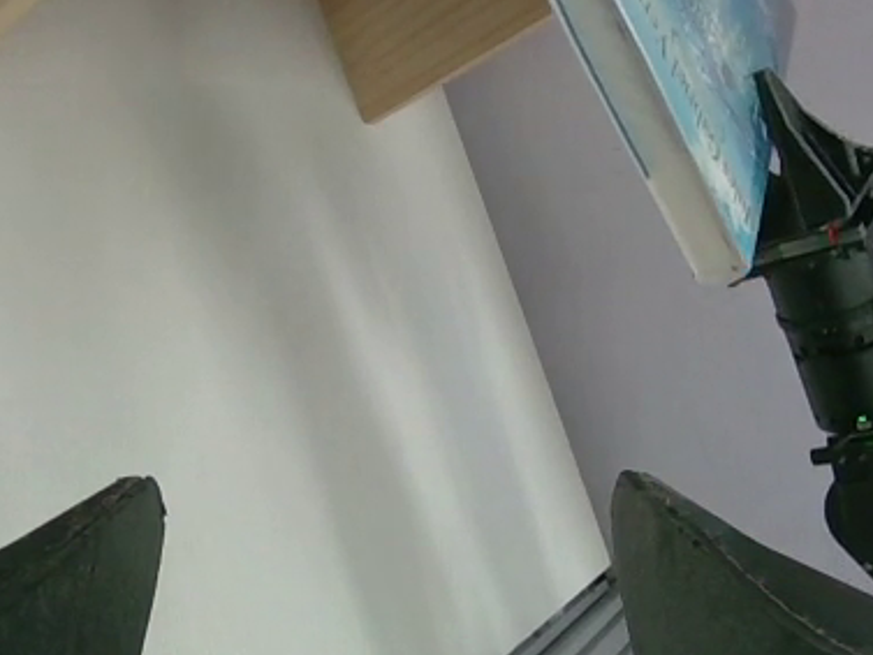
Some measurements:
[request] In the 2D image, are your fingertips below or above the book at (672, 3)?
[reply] The fingertips appear below the book at (672, 3) in the 2D image.
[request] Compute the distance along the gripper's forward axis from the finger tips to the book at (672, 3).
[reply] 26.9 cm or so.
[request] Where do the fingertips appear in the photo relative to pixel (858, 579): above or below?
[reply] The fingertips appear above pixel (858, 579) in the photo.
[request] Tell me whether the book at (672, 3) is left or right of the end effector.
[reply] Right!
